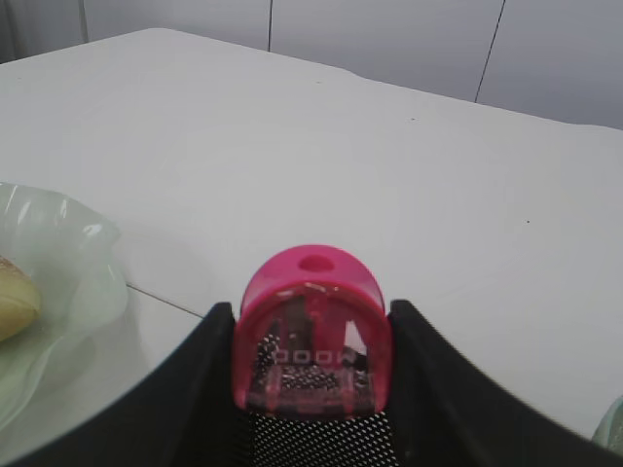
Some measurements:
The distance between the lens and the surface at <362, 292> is 10.1 centimetres.
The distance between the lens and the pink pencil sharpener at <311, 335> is 10.1 centimetres.
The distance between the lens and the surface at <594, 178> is 55.6 centimetres.
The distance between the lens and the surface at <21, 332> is 28.8 centimetres.
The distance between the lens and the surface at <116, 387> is 26.7 centimetres.
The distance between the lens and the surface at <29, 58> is 75.4 centimetres.
